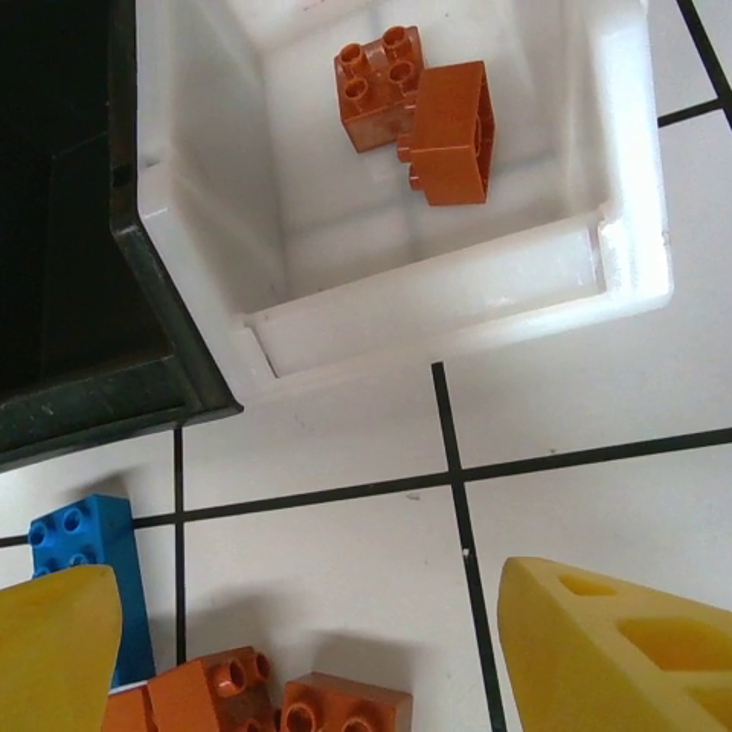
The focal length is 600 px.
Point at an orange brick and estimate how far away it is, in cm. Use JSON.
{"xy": [217, 693], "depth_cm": 16.4}
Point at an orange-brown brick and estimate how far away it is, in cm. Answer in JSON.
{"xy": [321, 702], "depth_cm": 16.0}
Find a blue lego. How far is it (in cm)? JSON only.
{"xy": [90, 532], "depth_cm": 20.9}
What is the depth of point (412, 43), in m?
0.209
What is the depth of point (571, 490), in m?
0.168
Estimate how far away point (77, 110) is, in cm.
28.1
